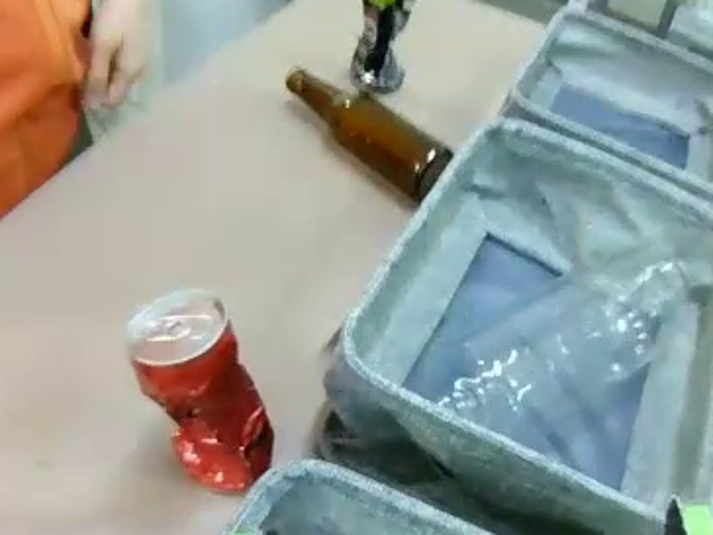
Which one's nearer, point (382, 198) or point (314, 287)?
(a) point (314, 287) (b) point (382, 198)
(a) point (314, 287)

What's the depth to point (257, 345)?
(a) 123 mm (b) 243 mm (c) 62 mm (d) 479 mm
(d) 479 mm

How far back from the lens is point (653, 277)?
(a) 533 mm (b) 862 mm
(a) 533 mm

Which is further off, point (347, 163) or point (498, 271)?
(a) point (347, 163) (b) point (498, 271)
(a) point (347, 163)

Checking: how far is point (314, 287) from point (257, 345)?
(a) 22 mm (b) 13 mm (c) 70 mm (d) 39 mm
(c) 70 mm

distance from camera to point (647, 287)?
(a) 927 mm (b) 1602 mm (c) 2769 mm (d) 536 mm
(d) 536 mm

